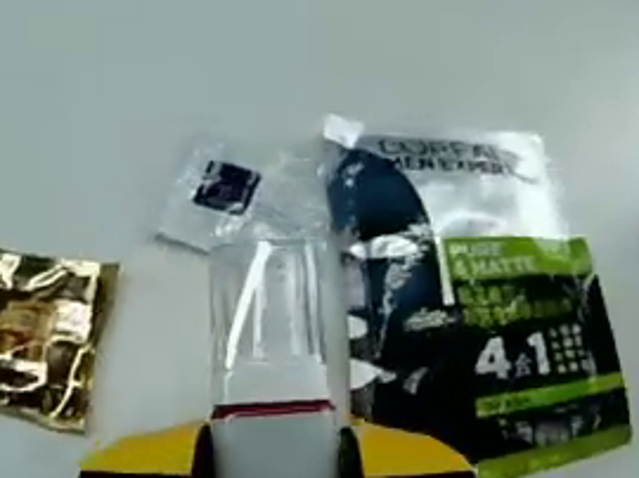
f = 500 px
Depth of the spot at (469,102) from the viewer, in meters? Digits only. 0.247
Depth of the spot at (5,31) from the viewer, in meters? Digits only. 0.233
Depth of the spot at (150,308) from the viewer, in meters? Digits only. 0.168
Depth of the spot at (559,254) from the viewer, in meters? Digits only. 0.204
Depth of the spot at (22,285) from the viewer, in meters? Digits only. 0.163
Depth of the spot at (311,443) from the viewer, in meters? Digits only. 0.102
